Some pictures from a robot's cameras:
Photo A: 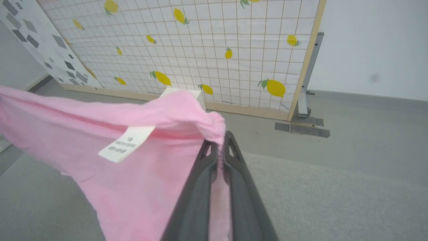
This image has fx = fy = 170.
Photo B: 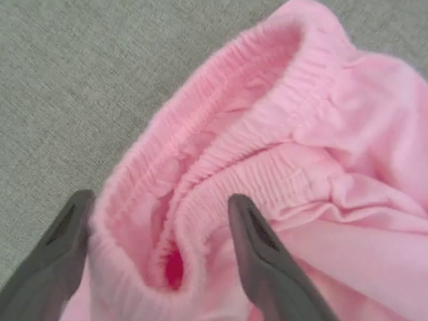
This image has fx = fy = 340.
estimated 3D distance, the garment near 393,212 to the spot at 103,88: 13.3 cm
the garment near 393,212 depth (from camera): 15.0 cm
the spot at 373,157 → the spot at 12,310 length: 14.2 cm
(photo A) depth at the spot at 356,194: 28.3 cm
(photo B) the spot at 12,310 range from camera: 6.0 cm
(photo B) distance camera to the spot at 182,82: 15.2 cm
